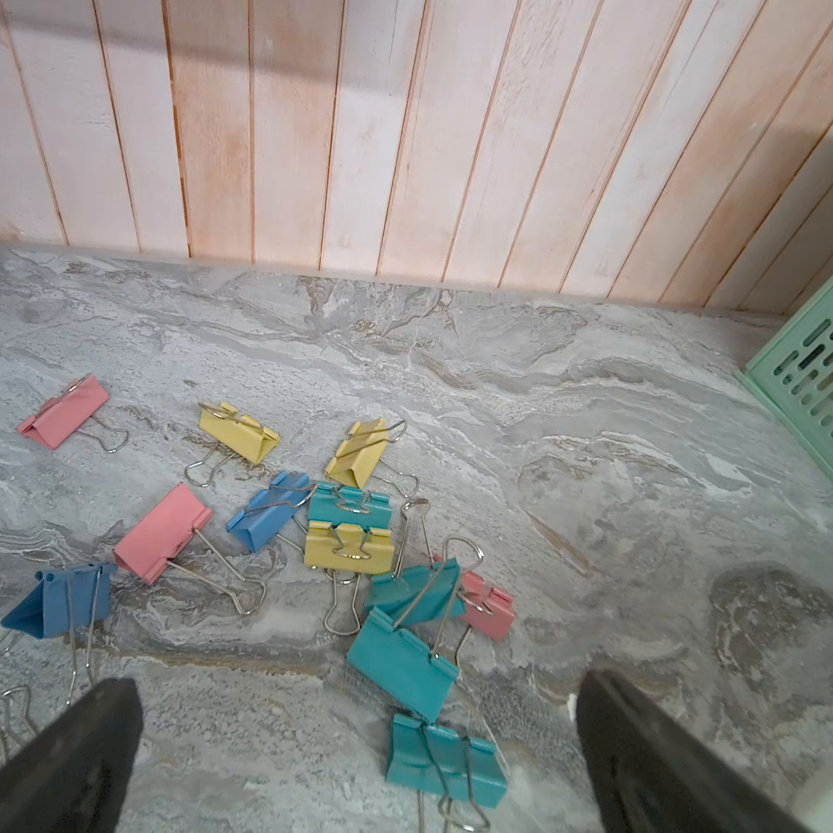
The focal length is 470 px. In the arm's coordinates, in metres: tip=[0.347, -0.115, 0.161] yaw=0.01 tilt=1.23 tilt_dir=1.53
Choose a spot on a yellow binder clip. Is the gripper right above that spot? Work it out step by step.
Yellow binder clip: at (349, 470)
Going straight down, the gripper lands at: (310, 801)
Offset right in the picture ≈ 0.013 m
Offset up in the picture ≈ 0.160 m
Picture right, in the arm's axes = (cos(yaw), sin(yaw)) = (cos(0.01), sin(0.01)) = (1.000, 0.010)
Picture up, in the arm's axes = (-sin(yaw), cos(yaw)) = (-0.010, 1.000)
Move = offset right · picture right + offset up · picture up = 0.013 · (1.000, 0.010) + 0.160 · (-0.010, 1.000) = (0.011, 0.160) m
Goal = tip + move = (0.347, -0.115) + (0.011, 0.160) = (0.358, 0.045) m
Distance to move = √(0.011² + 0.160²) = 0.160 m
Lined up (within 0.02 m)? 0.160 ≥ 0.02, so no
